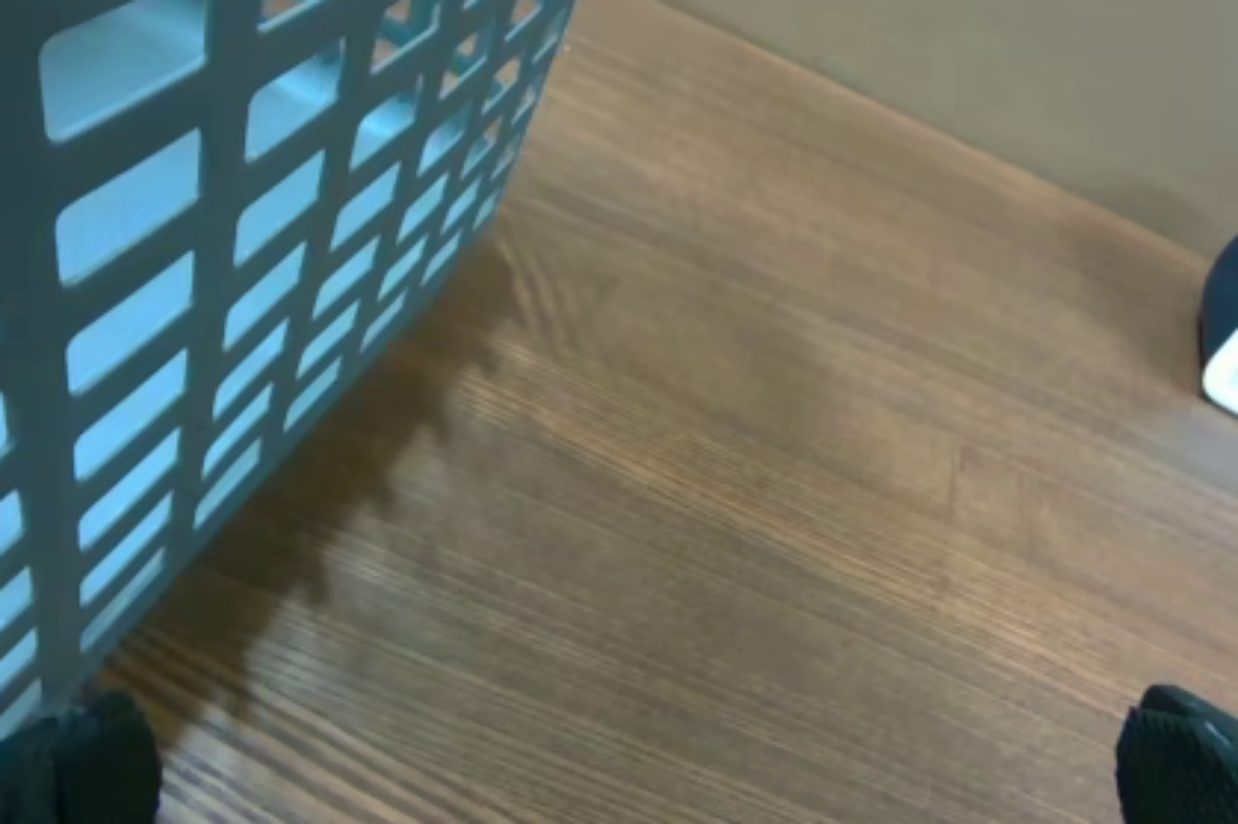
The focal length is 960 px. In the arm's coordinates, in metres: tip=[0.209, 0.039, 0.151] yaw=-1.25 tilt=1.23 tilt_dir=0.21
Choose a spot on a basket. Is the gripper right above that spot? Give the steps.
Basket: at (211, 175)
Where the gripper would land: below the picture
Offset right in the picture ~ -0.065 m
Offset up in the picture ~ 0.076 m
Picture right, in the arm's axes = (cos(yaw), sin(yaw)) = (cos(-1.25), sin(-1.25)) = (0.315, -0.949)
Picture up, in the arm's axes = (-sin(yaw), cos(yaw)) = (0.949, 0.315)
Move = offset right * picture right + offset up * picture up = -0.065 * (0.315, -0.949) + 0.076 * (0.949, 0.315) = (0.052, 0.086) m
New position = tip + move = (0.209, 0.039) + (0.052, 0.086) = (0.261, 0.125) m
Length of the move = sqrt(0.052**2 + 0.086**2) = 0.100 m
Lined up (within 0.02 m)? 0.100 >= 0.02, so no
